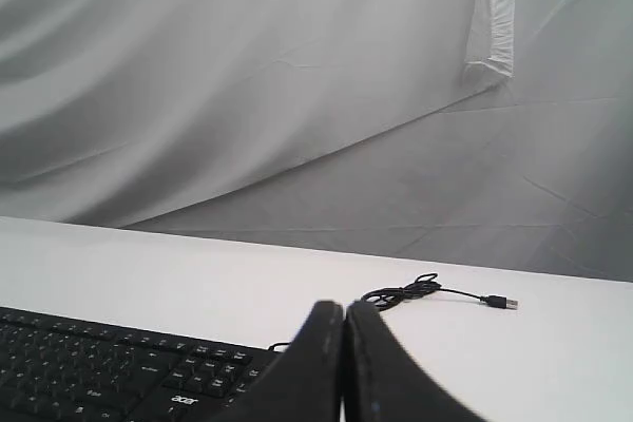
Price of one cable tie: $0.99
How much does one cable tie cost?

It costs $0.99.

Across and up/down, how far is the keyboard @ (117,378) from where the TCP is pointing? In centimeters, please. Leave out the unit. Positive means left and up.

(+18.3, -20.5)

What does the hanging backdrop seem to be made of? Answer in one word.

Fabric

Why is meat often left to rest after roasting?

Resting lets the juices settle back into the meat, so less is lost when it is carved.

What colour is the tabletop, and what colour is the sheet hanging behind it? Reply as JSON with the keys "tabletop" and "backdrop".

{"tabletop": "white", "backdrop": "grey"}

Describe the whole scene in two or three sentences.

A black keyboard with a number pad lies on a white table, with its bundled cable and USB plug resting further back. A wrinkled grey sheet hangs behind the table. The dark, blurry fingers of a gripper reach in from the bottom of the view.

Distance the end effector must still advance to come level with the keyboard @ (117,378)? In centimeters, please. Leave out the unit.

26.7

